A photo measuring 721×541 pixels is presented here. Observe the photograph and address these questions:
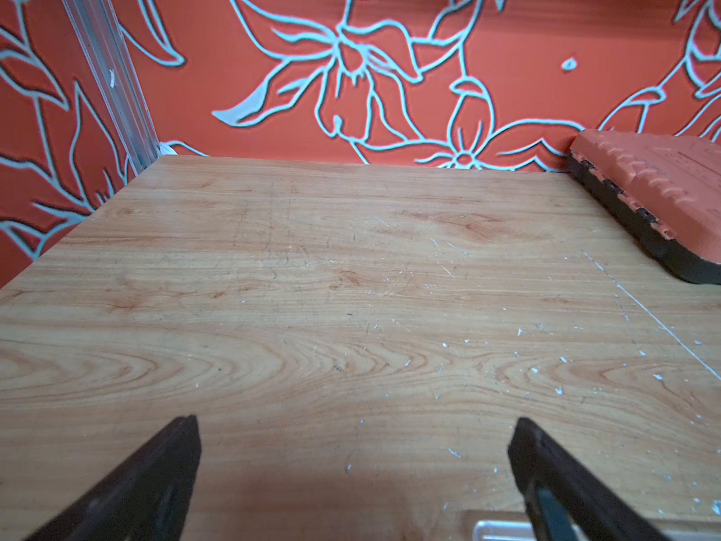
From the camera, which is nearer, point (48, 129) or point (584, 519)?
point (584, 519)

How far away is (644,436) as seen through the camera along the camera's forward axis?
18.9cm

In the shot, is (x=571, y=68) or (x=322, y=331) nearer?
(x=322, y=331)

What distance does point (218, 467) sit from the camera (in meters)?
0.17

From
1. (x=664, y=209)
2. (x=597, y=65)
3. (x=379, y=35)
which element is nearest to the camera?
(x=664, y=209)

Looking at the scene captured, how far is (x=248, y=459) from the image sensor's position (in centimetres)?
16.9

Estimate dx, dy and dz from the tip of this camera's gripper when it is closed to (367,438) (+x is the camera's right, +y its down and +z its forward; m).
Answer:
(0.005, 0.044, 0.084)

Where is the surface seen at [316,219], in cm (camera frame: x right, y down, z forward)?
(-5.1, -5.5, 34.6)

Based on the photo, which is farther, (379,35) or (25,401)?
(379,35)

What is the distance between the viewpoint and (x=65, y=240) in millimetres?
299

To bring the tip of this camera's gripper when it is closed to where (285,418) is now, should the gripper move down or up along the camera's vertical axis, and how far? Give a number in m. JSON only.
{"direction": "down", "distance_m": 0.036}

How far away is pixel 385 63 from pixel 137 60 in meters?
0.34

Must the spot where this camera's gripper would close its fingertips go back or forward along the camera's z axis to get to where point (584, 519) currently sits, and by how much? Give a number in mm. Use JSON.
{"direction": "back", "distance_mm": 31}

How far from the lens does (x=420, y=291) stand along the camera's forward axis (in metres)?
0.27

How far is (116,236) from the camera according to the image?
0.31 m

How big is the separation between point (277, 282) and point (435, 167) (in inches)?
12.32

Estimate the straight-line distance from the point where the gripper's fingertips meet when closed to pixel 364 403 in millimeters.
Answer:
104

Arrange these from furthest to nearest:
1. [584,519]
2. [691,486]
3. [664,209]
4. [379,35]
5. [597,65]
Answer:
[597,65] > [379,35] > [664,209] > [691,486] > [584,519]

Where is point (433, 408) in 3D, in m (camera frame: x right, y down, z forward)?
(0.046, 0.081, 0.195)

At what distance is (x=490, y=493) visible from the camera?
0.16m

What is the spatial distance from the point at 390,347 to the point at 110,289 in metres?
0.24

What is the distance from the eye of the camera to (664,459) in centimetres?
18.0

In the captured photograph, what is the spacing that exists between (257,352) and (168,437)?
0.439 feet

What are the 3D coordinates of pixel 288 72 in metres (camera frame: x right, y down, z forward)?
(-0.100, -0.257, 0.412)

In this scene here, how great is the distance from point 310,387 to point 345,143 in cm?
37.8

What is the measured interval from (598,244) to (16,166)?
0.61 m

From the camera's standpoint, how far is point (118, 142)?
0.42m
